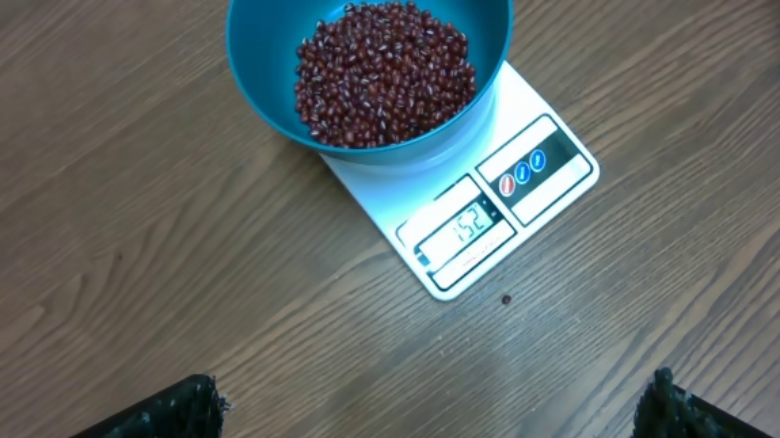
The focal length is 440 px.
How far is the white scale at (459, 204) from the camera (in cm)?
31.9
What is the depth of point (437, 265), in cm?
30.5
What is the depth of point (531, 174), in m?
0.31
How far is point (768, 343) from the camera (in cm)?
29.8
